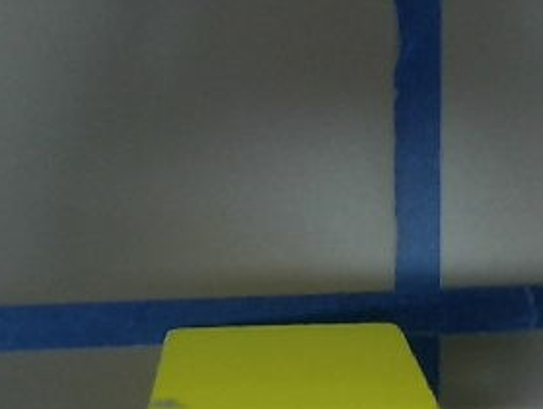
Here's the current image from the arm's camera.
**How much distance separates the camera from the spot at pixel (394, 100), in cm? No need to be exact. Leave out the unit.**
18

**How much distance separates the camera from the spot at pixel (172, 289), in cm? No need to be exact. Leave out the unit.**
19

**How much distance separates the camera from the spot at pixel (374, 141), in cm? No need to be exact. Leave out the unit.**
18

